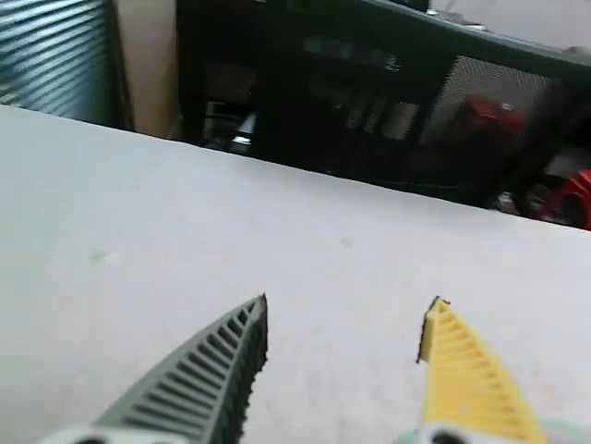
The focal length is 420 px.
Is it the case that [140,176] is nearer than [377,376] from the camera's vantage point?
No

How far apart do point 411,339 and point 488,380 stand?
9.38 inches

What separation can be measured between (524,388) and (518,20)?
1.846 m

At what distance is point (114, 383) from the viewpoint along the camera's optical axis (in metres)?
0.255

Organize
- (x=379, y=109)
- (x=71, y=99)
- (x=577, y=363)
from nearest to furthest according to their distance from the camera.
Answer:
(x=577, y=363), (x=379, y=109), (x=71, y=99)

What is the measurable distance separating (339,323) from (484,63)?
371 mm

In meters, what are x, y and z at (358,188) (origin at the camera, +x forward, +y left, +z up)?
(0.481, -0.073, 0.041)

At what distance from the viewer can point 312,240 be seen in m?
0.395

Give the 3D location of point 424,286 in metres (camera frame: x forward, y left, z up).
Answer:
(0.374, -0.115, -0.056)

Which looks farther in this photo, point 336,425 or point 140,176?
point 140,176

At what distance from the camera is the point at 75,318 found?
28.5 centimetres

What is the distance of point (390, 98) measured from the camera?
0.564 metres

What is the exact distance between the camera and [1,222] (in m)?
0.340

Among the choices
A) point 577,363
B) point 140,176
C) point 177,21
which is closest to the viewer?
point 577,363

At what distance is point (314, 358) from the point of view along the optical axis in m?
0.294

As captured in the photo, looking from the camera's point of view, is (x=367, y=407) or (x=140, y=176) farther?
(x=140, y=176)

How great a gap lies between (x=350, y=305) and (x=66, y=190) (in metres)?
0.277

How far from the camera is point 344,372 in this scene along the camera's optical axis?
11.41 inches

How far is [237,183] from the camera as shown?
443mm

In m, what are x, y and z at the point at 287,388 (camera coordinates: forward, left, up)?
(0.272, 0.005, -0.108)

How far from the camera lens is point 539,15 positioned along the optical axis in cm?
168.9

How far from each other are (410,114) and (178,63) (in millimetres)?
934

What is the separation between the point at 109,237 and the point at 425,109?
435 millimetres
